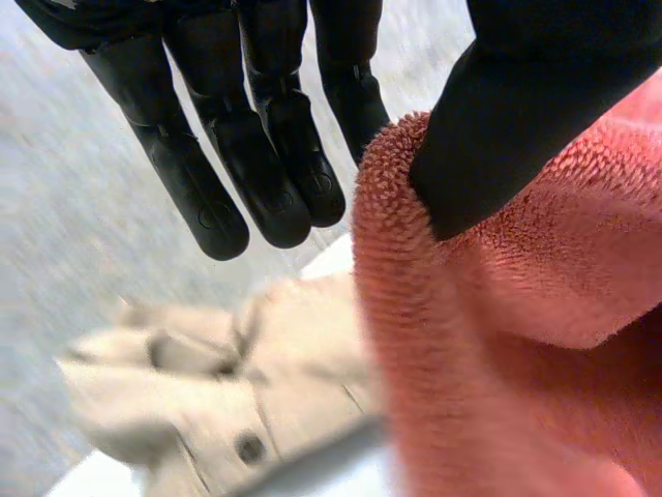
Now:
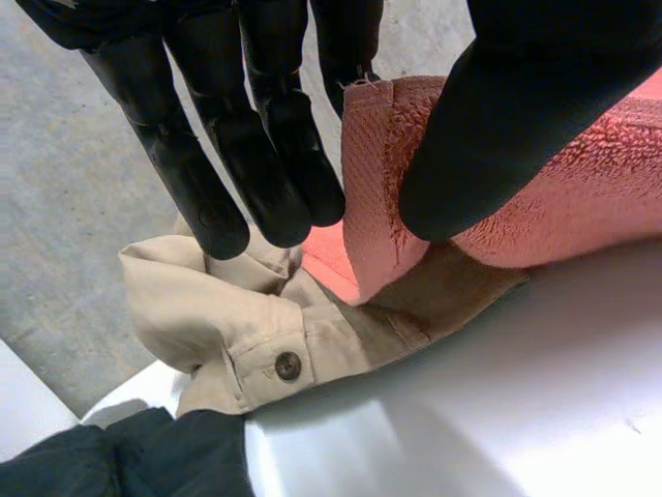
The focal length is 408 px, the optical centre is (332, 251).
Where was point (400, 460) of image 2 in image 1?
out of view
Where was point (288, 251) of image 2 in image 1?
[233, 327]
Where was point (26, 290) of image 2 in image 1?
out of view
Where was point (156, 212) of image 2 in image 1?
[91, 289]
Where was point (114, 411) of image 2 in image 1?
out of view
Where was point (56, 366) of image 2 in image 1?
out of view
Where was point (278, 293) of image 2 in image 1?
[230, 371]
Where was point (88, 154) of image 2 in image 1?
[8, 240]
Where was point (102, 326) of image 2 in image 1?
[42, 417]
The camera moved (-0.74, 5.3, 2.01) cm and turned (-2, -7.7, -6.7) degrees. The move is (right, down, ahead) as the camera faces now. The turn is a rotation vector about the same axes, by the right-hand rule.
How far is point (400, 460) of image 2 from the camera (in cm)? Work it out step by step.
Match in image 1: out of view, so can't triangulate
Depth by eye: about 21.1 cm
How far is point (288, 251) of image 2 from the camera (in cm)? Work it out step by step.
Match in image 1: (233, 327)
Lens distortion: small
Corrected for the turn = (233, 327) rotated by (2, 7.7, 6.7) degrees = (283, 302)
Parallax in y = 302 - 251 = 51 px
Pixels from centre = 302 - 251 = 51 px
Depth = (focal length * move down - pixels from centre * move ahead) / parallax = (408 * 5.3 - 51 * 2.01) / 51 = (2162.4 - 102.51) / 51 = 2059.89 / 51 = 40.4 cm
